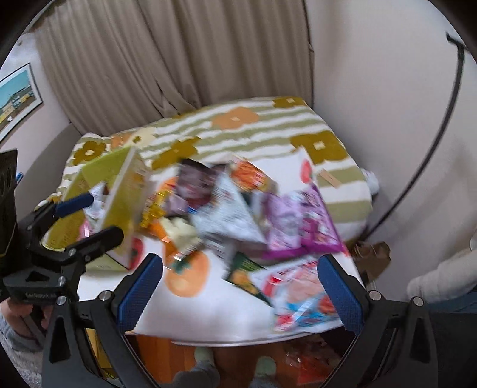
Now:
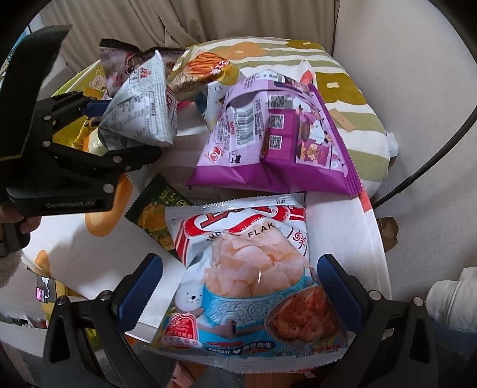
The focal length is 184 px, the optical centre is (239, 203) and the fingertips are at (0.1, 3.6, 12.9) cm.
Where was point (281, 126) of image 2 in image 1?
[307, 228]
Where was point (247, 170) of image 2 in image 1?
[295, 251]
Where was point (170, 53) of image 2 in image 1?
[221, 165]
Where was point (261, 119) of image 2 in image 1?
[299, 226]
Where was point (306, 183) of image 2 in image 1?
[319, 251]
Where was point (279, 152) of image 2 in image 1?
[308, 240]
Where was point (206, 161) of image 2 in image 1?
[274, 248]
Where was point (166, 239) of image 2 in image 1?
[251, 287]
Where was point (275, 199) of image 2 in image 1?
[305, 259]
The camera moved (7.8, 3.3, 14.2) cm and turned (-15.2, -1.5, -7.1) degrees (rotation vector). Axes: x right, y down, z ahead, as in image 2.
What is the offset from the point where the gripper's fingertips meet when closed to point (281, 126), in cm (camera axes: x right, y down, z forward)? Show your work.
Same point in image 1: (307, 228)
Lens distortion: too large to triangulate
Estimated depth ~ 11.5 cm
Right of the camera ~ 2.9 cm
Down from the camera ~ -5.3 cm
From the fingertips = (right, down, depth) - fingertips = (2.9, -5.3, 11.5) - (0.1, 3.6, 12.9) = (2.8, -8.9, -1.4) cm
If I closed now, would that point be between the fingertips? no
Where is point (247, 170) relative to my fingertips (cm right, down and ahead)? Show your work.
Same point in image 1: (295, 251)
Lens distortion: too large to triangulate
Estimated depth ~ 12.8 cm
Right of the camera = (x - centre x) * depth / focal length = (247 - 239) * 12.8 / 184 = 0.6 cm
Down from the camera = (y - centre y) * depth / focal length = (170 - 203) * 12.8 / 184 = -2.3 cm
From the fingertips = (right, down, depth) - fingertips = (0.6, -2.3, 12.8) - (0.1, 3.6, 12.9) = (0.5, -5.9, -0.1) cm
If I closed now, would that point be between the fingertips? no
